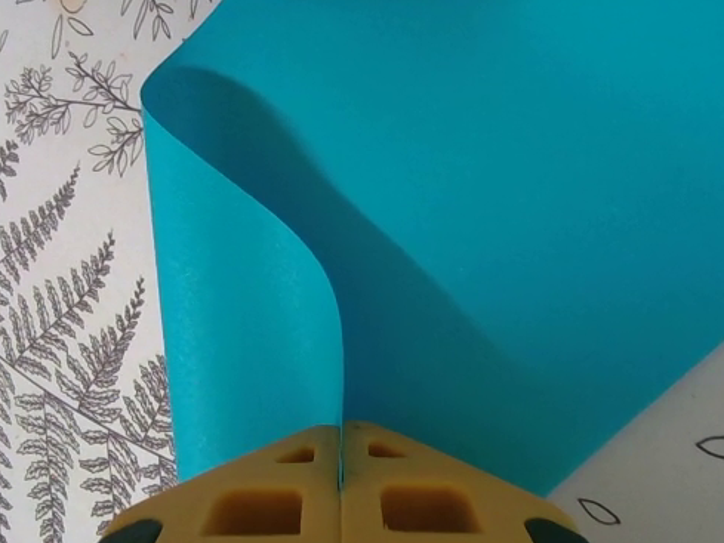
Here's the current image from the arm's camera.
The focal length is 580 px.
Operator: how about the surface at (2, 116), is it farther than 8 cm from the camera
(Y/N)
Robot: Y
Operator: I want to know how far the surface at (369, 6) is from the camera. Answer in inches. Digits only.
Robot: 3.7
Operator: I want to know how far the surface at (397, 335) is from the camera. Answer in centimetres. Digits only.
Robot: 9.5
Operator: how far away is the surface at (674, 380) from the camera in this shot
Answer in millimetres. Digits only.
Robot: 81
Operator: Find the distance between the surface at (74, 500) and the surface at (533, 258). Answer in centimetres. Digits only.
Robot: 11.5
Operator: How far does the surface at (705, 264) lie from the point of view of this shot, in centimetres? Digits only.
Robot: 7.8
